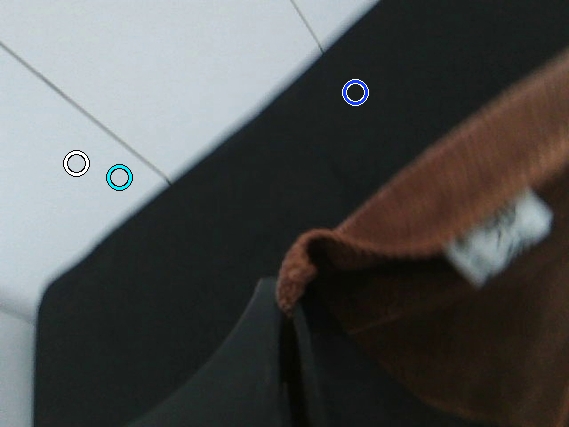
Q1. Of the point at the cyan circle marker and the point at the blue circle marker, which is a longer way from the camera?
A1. point at the cyan circle marker

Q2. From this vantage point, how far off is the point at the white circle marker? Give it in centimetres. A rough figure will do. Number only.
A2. 78

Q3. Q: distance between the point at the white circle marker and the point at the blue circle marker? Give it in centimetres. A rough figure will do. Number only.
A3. 50

